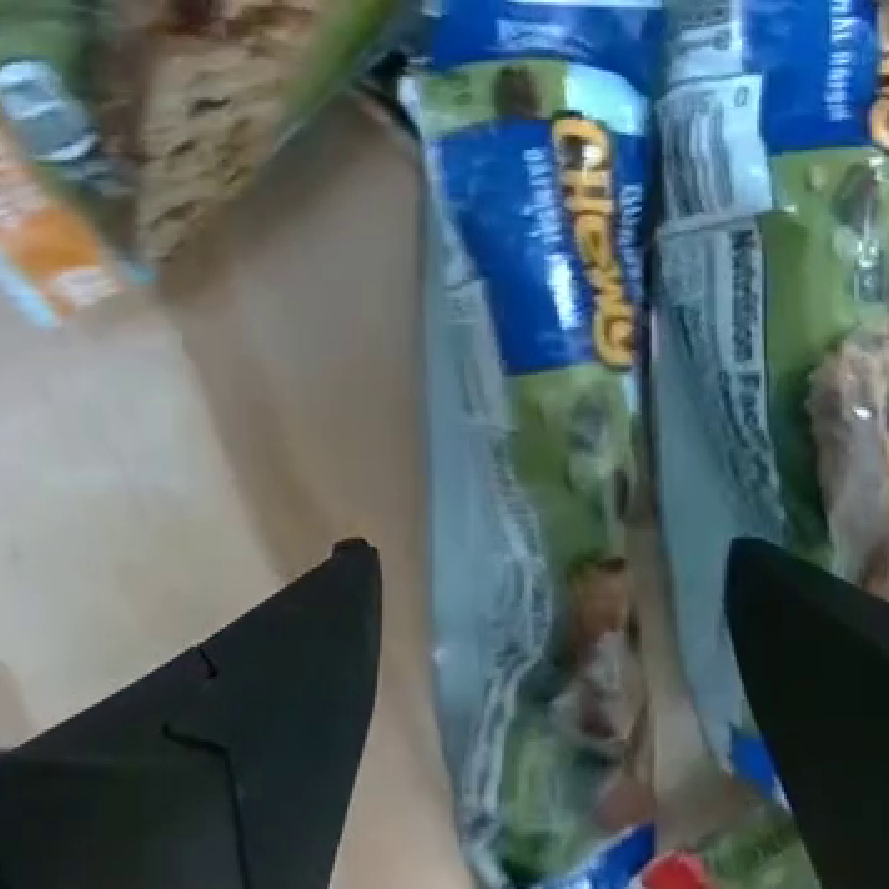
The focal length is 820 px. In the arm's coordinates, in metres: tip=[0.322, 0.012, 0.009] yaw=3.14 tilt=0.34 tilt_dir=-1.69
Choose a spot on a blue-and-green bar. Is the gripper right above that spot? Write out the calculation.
Blue-and-green bar: at (543, 450)
Going straight down, the gripper lands at: (576, 582)
Error right in the picture ≈ -0.005 m
Error up in the picture ≈ 0.017 m
Picture right, in the arm's axes = (cos(yaw), sin(yaw)) = (cos(3.14), sin(3.14)) = (-1.000, 0.002)
Picture up, in the arm's axes = (-sin(yaw), cos(yaw)) = (-0.002, -1.000)
Move = error right × picture right + error up × picture up = -0.005 × (-1.000, 0.002) + 0.017 × (-0.002, -1.000) = (0.005, -0.017) m
Target = tip + move = (0.322, 0.012) + (0.005, -0.017) = (0.327, -0.005) m
Distance to move = √(0.005² + (-0.017)²) = 0.018 m
Lined up (within 0.02 m)? 0.018 < 0.02, so yes
